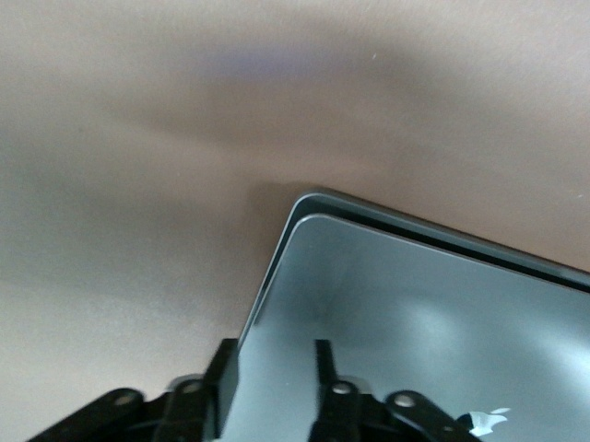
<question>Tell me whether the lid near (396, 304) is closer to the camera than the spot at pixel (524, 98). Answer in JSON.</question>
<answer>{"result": false}</answer>
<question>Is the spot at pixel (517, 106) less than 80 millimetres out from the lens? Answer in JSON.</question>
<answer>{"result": false}</answer>
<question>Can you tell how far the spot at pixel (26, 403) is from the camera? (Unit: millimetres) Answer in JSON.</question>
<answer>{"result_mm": 227}</answer>
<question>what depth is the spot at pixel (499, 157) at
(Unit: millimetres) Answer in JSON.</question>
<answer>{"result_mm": 141}</answer>
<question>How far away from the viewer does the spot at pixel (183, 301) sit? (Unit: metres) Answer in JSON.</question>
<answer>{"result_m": 0.181}</answer>
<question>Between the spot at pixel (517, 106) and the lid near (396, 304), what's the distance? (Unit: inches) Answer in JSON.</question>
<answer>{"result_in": 4.0}</answer>
